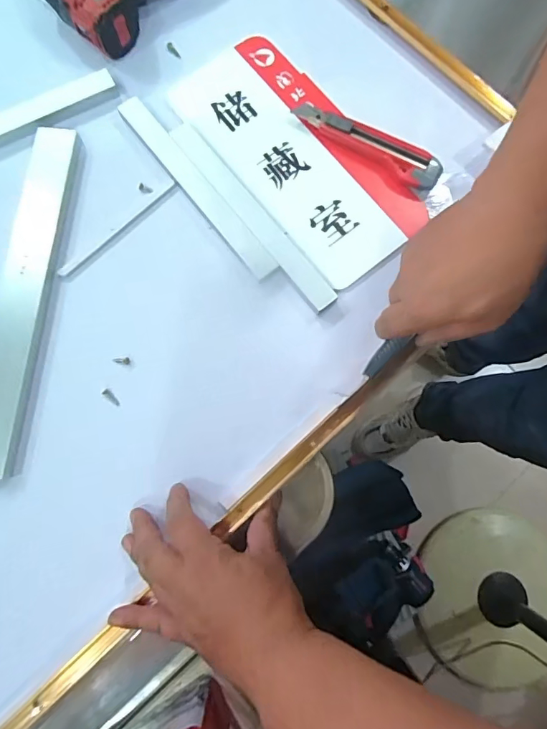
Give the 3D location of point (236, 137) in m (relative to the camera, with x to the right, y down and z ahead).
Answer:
(-0.040, -0.247, 0.460)

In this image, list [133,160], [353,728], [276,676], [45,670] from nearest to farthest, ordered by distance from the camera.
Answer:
[353,728] → [276,676] → [45,670] → [133,160]

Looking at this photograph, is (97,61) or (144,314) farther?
(97,61)

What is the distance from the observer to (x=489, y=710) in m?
1.05

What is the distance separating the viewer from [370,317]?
430mm

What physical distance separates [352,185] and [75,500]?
41.1 centimetres

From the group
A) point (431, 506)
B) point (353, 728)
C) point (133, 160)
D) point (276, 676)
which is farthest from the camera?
point (431, 506)

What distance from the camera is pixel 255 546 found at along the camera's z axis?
0.36 metres

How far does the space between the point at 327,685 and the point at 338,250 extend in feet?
1.15

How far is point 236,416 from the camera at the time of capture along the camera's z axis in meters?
0.42

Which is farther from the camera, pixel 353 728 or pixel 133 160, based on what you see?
pixel 133 160

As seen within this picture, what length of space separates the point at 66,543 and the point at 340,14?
0.63m

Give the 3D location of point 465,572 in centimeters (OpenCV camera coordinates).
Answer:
(47.5, 50.9, 111.5)

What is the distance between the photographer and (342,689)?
25.6 cm

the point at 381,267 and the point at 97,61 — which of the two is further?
the point at 97,61

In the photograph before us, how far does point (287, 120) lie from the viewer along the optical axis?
0.46 meters

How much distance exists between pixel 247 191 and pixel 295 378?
203 millimetres

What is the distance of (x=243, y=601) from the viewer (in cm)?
31.1

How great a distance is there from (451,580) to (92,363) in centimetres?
106.1

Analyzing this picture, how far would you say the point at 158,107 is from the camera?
0.46m

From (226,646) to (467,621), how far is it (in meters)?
1.04

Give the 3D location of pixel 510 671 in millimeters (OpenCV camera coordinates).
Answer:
(546, 701, 1054)

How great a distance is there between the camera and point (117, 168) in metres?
0.45
